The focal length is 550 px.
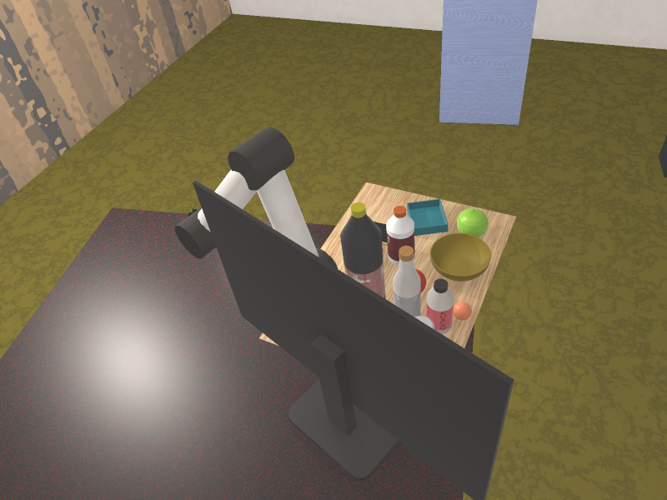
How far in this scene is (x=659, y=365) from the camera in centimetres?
182.5

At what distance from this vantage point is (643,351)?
186.7 cm

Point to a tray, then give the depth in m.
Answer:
(428, 217), 1.526 m

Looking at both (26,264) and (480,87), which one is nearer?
(26,264)

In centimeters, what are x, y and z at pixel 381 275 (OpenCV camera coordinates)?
(10.7, 5.7, 123.4)

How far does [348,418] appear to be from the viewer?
3.475 ft

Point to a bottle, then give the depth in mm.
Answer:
(440, 306), 1186 mm

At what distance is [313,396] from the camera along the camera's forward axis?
1170 mm

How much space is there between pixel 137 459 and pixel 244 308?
14.60 inches

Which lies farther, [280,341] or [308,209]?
[308,209]

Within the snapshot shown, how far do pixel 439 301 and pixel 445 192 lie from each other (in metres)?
1.438

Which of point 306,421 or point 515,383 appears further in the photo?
point 515,383

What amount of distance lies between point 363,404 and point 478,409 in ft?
1.081

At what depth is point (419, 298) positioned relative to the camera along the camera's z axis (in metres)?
1.220

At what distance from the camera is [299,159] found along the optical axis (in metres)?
2.839

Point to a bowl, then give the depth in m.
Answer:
(460, 257), 1.407 m

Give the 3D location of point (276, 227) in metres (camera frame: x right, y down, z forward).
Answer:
(-0.113, -0.045, 1.093)

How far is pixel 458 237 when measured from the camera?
4.608 feet

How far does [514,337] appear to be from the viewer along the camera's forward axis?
1.960 metres

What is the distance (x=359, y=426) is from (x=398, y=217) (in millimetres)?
494
